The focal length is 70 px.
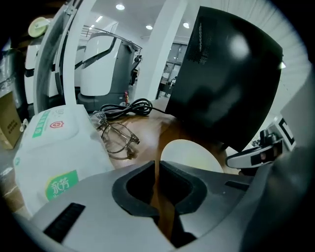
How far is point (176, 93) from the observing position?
0.325 m

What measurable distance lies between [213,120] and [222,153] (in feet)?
0.543

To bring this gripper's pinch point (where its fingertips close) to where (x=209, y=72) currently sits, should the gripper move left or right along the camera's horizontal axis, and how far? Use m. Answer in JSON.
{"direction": "right", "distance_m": 0.198}

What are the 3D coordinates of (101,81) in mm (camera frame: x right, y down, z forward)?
(-903, -688, 917)

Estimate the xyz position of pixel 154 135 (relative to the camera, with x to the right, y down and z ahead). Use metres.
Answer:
(-0.013, 0.034, 0.253)

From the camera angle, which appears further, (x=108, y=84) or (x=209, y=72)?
(x=108, y=84)

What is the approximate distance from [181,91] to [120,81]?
4.407 feet

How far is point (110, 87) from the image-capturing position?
1.089 metres

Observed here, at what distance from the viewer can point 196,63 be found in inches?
9.27

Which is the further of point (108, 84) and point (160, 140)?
point (108, 84)

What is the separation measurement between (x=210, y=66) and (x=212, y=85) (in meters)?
0.080

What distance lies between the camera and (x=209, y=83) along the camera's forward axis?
24.6cm

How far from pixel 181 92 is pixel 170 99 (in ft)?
0.186

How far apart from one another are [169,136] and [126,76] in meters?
1.500

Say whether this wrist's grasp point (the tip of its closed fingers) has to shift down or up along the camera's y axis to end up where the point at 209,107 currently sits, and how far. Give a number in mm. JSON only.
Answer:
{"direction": "up", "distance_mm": 130}

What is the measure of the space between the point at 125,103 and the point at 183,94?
147.0 centimetres

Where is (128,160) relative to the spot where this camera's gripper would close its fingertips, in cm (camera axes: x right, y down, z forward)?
(-7.4, 2.6, 3.8)

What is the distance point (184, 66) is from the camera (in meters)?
0.262

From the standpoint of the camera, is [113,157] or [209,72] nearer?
[113,157]

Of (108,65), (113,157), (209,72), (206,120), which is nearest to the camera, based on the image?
(113,157)

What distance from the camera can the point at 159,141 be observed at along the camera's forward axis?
0.236 m

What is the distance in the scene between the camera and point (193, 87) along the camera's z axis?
0.927ft

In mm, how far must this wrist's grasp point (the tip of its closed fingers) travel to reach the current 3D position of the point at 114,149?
120

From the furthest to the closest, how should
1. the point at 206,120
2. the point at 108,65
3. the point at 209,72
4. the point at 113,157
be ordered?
the point at 108,65 > the point at 206,120 > the point at 209,72 > the point at 113,157

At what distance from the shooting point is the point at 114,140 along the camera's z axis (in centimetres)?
17.6

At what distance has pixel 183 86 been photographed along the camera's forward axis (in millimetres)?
297

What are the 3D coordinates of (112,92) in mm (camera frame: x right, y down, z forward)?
(-814, -597, 1148)
